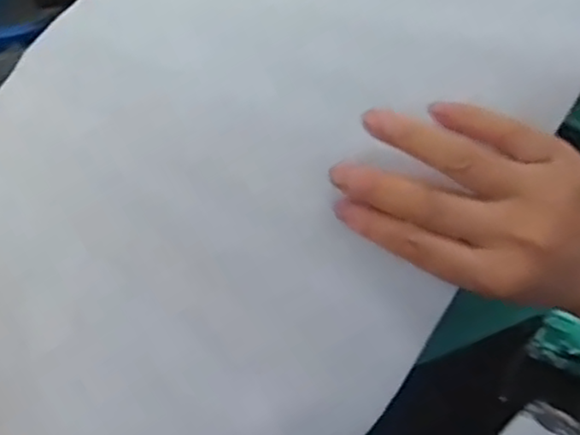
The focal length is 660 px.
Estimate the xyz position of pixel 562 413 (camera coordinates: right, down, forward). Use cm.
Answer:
(20.4, 15.1, 54.8)

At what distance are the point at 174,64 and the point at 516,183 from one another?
24.7 cm

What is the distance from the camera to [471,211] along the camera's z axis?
1.057 ft

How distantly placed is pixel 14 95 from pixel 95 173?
0.145 meters

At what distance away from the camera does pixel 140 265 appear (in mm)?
401

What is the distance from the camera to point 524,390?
1.860 feet

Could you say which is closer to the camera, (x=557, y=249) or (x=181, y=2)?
(x=557, y=249)

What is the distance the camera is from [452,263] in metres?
0.328

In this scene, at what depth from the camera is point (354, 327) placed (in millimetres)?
351

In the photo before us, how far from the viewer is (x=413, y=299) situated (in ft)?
1.136

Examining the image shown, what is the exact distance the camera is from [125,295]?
0.399 meters

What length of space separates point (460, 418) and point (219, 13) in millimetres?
361

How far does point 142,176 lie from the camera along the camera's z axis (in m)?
0.428

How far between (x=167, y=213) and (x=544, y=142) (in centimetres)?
21.0

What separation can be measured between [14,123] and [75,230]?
0.460 ft

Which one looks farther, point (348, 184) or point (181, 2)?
point (181, 2)

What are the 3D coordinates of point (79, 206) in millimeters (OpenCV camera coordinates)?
(-151, -8, 451)

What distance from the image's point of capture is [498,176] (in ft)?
1.039

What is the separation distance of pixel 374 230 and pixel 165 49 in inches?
8.74

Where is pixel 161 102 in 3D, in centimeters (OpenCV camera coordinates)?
(-9.1, -8.0, 44.7)
